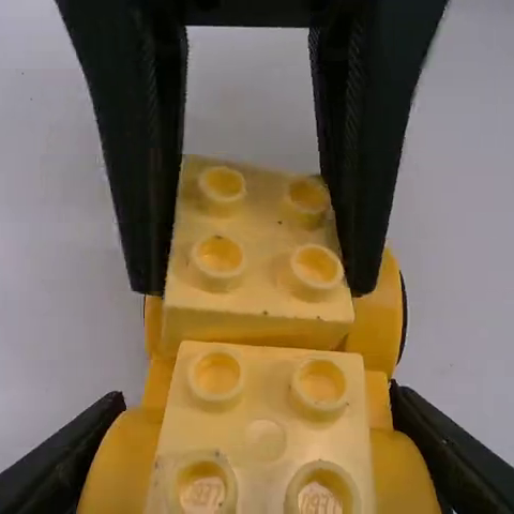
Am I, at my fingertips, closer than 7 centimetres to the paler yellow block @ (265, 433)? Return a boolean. true
